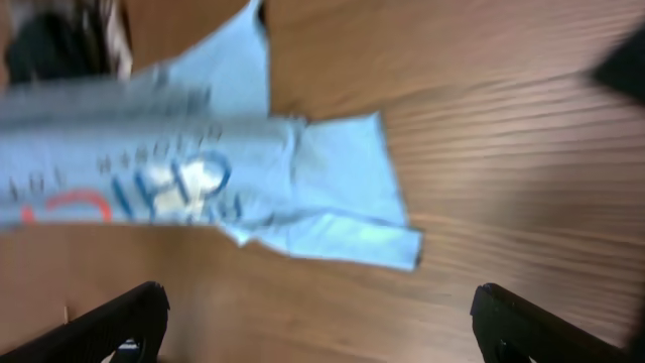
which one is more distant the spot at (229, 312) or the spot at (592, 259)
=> The spot at (229, 312) is farther.
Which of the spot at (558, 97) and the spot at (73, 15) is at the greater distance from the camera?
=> The more distant is the spot at (73, 15).
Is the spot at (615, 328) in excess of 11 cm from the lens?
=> yep
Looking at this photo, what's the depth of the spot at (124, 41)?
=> It's 58.0 cm away.
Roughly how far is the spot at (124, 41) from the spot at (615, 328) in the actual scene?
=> ~75.1 cm
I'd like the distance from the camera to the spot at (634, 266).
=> Roughly 22.8 cm.
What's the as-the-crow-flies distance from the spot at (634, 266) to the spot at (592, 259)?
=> Approximately 2.2 cm.
